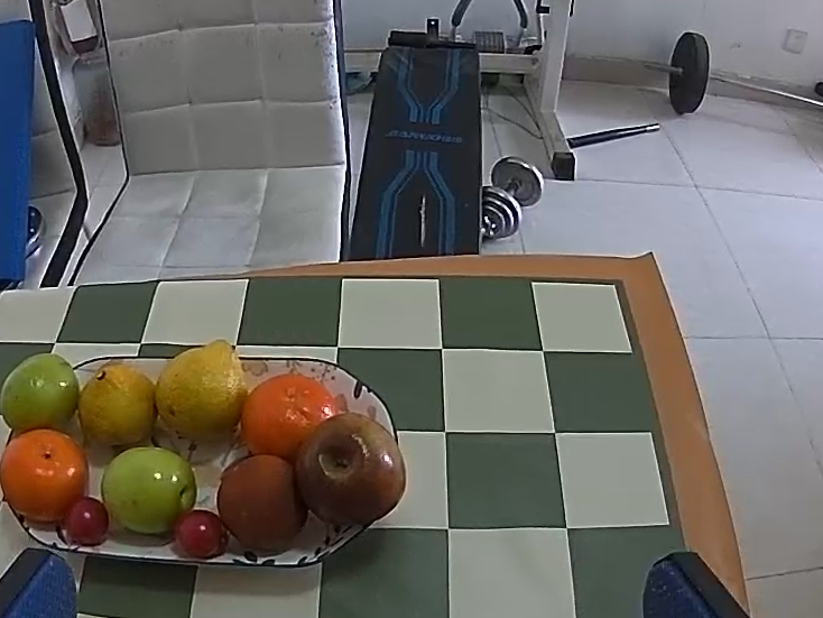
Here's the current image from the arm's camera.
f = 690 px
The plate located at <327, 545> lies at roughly 40 cm from the camera.
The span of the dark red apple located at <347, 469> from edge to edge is 6 cm.
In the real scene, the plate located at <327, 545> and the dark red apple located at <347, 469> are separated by 6 cm, point to point.
